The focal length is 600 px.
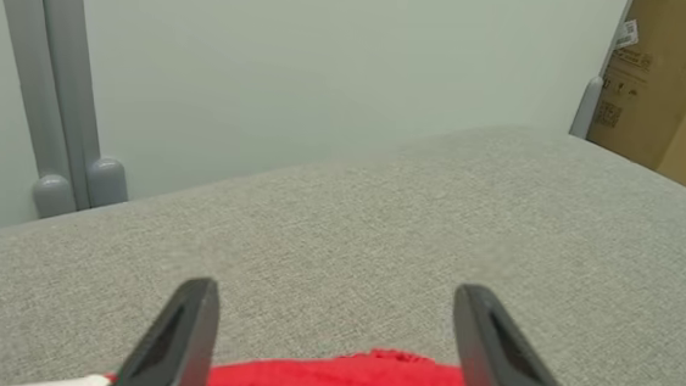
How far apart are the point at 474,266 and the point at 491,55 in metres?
0.64

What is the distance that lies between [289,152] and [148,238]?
0.46 m

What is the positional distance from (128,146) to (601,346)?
1.679 feet

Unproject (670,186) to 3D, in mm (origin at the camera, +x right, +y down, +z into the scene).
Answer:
(261, -4, 485)

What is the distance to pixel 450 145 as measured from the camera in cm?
49.7

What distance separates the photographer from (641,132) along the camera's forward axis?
1111 mm

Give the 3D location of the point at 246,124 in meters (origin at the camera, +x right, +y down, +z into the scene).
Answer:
(-0.114, -0.079, 0.711)

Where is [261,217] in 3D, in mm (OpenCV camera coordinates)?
(-49, 15, 352)

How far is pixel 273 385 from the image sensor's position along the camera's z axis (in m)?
0.17

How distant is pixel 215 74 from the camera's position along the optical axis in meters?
0.66

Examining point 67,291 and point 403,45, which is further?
point 403,45

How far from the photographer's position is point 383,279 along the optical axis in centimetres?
31.3

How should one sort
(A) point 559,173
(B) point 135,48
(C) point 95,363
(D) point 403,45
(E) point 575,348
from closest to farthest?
(C) point 95,363, (E) point 575,348, (A) point 559,173, (B) point 135,48, (D) point 403,45

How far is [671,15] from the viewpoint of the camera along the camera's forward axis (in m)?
1.02

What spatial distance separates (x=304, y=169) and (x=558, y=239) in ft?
0.57

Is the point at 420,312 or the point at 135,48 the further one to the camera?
the point at 135,48

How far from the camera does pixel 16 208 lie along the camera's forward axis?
0.59 m

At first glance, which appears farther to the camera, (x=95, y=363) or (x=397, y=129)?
(x=397, y=129)

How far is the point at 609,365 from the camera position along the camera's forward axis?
0.925 ft

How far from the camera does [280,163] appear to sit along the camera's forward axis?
0.77 metres

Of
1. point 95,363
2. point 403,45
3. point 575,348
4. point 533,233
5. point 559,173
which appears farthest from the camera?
point 403,45

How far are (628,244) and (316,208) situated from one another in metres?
0.20

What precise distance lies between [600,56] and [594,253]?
812mm
